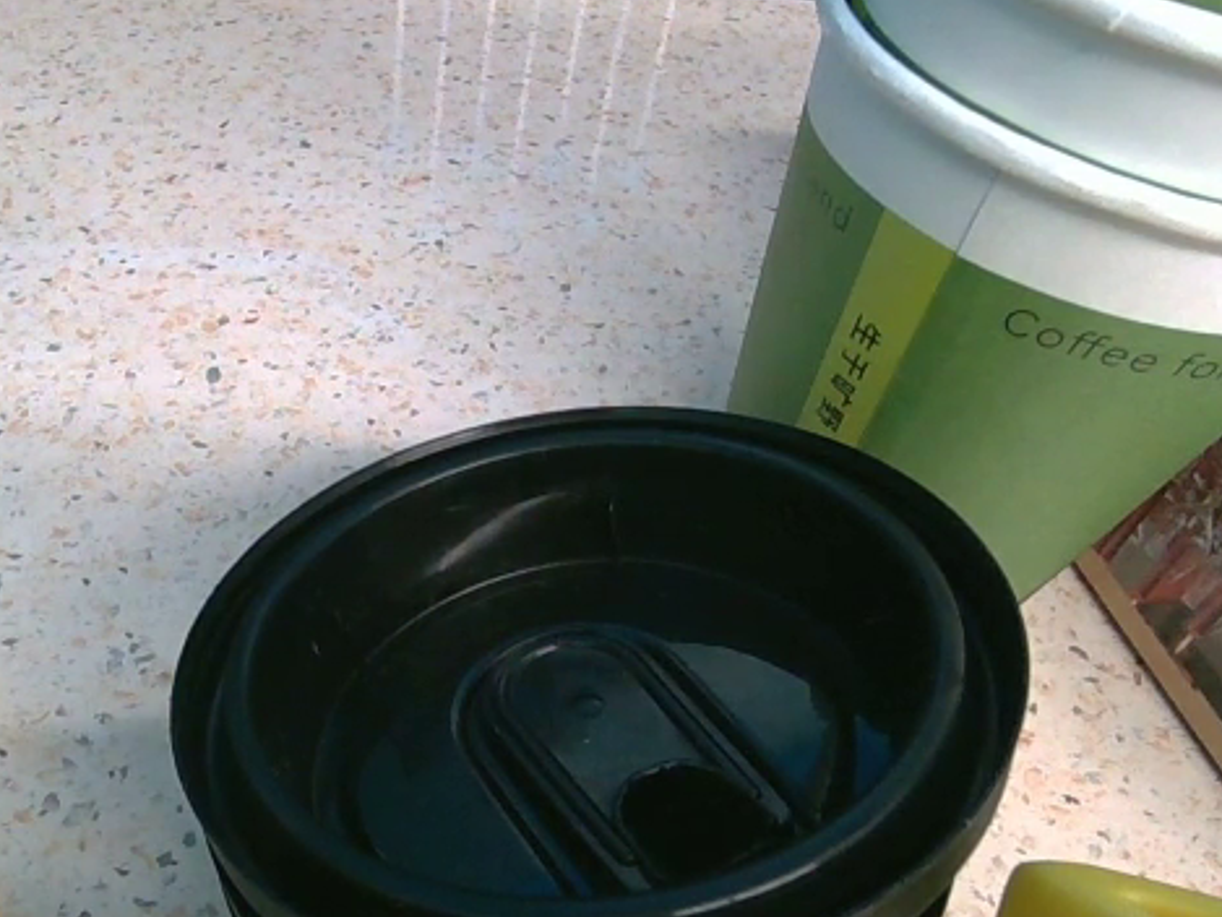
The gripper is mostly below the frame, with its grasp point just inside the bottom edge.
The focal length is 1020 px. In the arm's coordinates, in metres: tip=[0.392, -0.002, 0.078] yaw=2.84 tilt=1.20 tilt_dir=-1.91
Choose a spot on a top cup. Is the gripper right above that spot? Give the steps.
Top cup: at (1181, 97)
Where the gripper would land: (490, 913)
Error right in the image ≈ 0.068 m
Error up in the image ≈ 0.071 m
Image right, in the arm's axes = (cos(yaw), sin(yaw)) = (cos(2.84), sin(2.84)) = (-0.955, 0.297)
Image up, in the arm's axes = (-sin(yaw), cos(yaw)) = (-0.297, -0.955)
Move = error right × image right + error up × image up = 0.068 × (-0.955, 0.297) + 0.071 × (-0.297, -0.955) = (-0.086, -0.048) m
Goal = tip + move = (0.392, -0.002) + (-0.086, -0.048) = (0.306, -0.050) m
Length of the move = √((-0.086)² + (-0.048)²) = 0.098 m
Lined up (within 0.02 m)? 0.098 ≥ 0.02, so no
